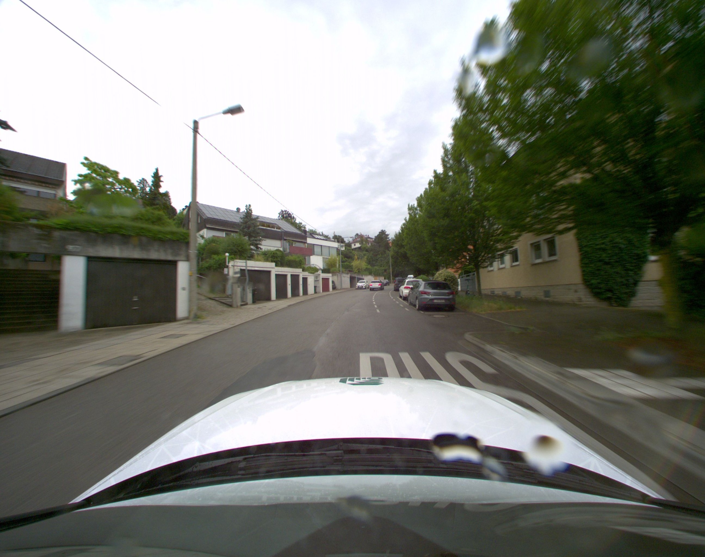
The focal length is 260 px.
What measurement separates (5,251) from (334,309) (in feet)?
35.1

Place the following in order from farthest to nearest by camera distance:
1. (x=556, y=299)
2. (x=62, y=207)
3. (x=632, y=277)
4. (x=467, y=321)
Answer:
(x=62, y=207), (x=556, y=299), (x=632, y=277), (x=467, y=321)

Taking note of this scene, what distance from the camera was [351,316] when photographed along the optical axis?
10613mm

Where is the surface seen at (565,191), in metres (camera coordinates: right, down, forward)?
(4.66, -1.90, 5.92)

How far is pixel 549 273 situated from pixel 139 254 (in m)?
17.6

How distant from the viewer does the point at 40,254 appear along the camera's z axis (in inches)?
310

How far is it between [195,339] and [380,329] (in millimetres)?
4986

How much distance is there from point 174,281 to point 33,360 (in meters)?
5.35

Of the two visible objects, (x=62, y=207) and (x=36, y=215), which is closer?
(x=36, y=215)

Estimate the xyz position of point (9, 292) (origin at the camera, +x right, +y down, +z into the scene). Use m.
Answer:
(-13.73, 0.60, 10.42)

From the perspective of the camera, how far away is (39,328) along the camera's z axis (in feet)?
28.9

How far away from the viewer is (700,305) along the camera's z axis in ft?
24.0

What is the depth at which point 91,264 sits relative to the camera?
8.74 meters

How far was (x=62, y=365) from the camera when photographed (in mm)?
4755

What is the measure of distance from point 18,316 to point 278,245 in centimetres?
3293

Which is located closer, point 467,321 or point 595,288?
point 467,321

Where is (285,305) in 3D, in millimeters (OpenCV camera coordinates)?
(-4170, 1651, 15285)

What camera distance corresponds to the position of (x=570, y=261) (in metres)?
11.6

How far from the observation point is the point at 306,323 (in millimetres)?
9157

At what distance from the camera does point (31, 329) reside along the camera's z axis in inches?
342

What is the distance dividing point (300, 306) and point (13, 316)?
10441 millimetres

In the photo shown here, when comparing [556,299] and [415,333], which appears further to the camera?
[556,299]

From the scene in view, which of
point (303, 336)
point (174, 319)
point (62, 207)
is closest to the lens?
point (303, 336)
